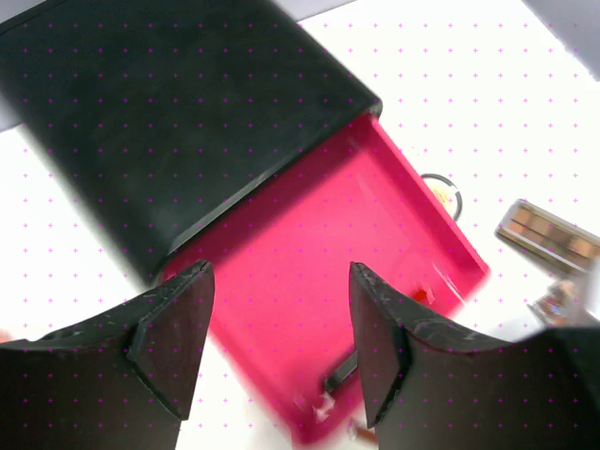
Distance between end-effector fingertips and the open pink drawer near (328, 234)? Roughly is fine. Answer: about 116 mm
